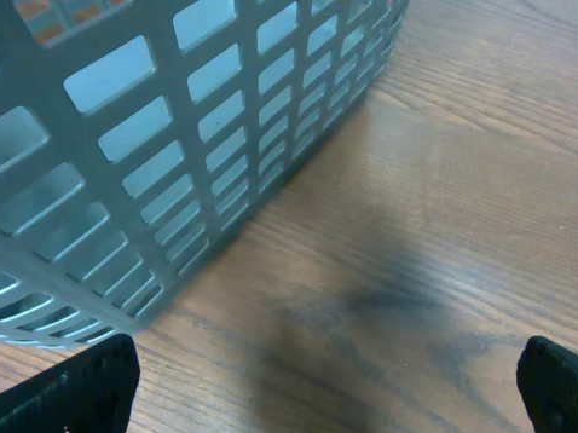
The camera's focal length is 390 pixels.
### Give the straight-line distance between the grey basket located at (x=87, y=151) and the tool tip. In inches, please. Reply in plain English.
4 in from the fingertips.

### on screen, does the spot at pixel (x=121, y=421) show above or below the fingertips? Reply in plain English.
In the photo, the spot at pixel (x=121, y=421) is below the fingertips.

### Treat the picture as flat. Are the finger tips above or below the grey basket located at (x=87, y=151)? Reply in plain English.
In the picture, the finger tips are below the grey basket located at (x=87, y=151).

